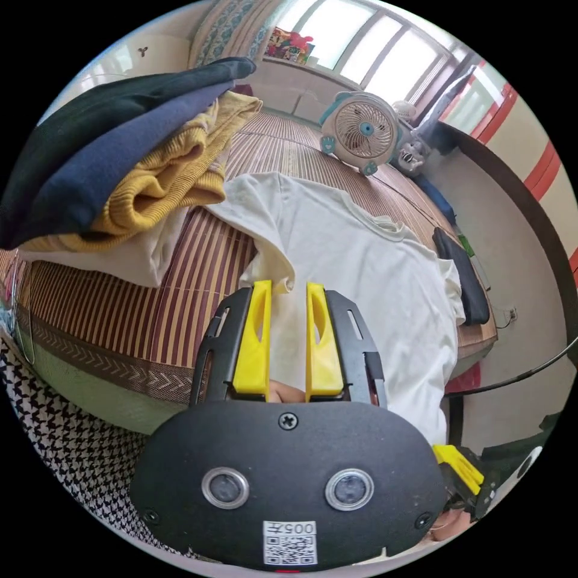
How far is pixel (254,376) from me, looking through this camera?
The camera is separated from pixel (254,376) by 6.6 cm.
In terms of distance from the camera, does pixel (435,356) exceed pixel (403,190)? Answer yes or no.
no
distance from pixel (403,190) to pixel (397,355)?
The actual distance between pixel (403,190) and pixel (397,355) is close to 92.5 cm.
